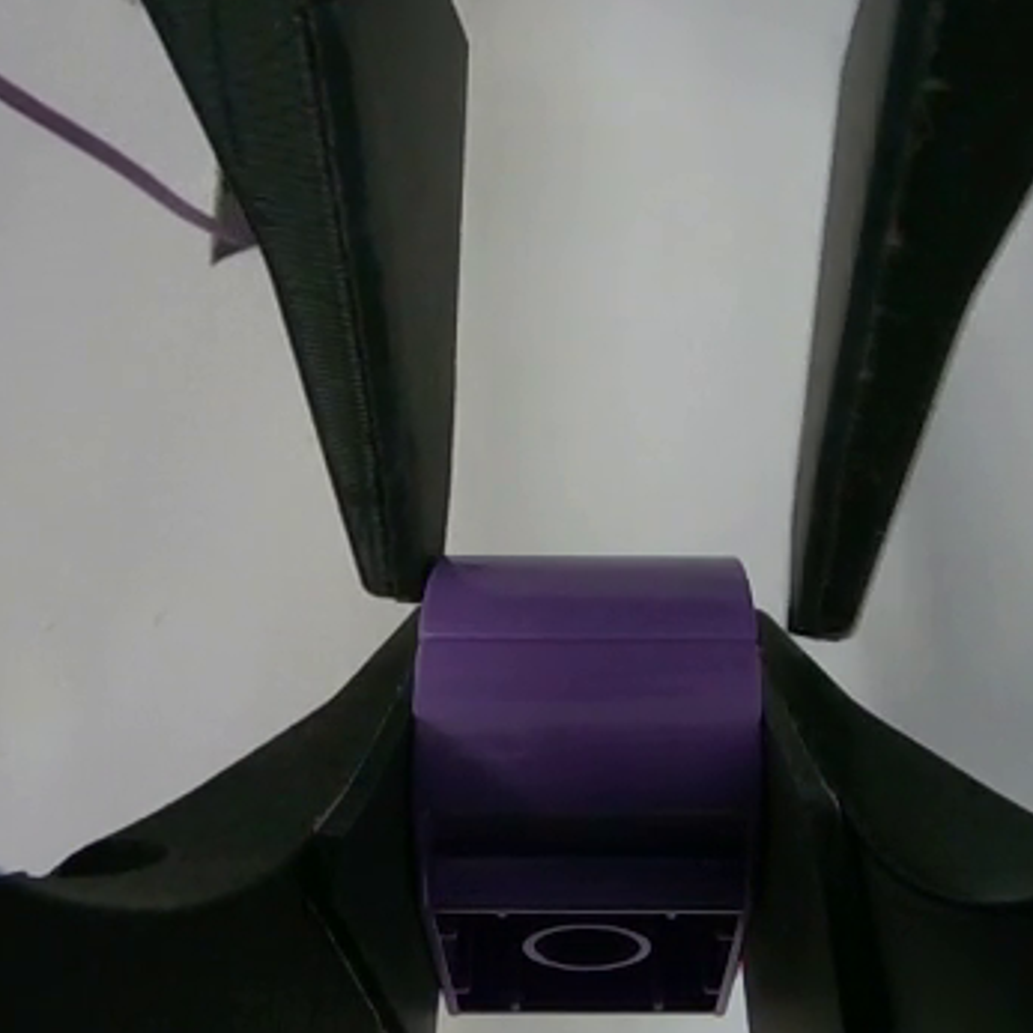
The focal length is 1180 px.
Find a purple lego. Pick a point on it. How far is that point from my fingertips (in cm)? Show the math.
Where the fingertips would meet: pixel (587, 645), depth ≈ 14.9 cm
Purple lego: pixel (583, 685), depth ≈ 10.9 cm
Forward = object depth - fingertip depth = 10.9 - 14.9 = -4.0 cm
Right of the fingertips ≈ 0.0 cm
Down from the fingertips ≈ -0.2 cm
Straight-line distance = √(forward² + right² + down²) = √((-4.0)² + 0.0² + (-0.2)²) = 4.0 cm
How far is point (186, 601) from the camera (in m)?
0.52
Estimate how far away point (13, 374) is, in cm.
65.2
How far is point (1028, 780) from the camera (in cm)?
31.8
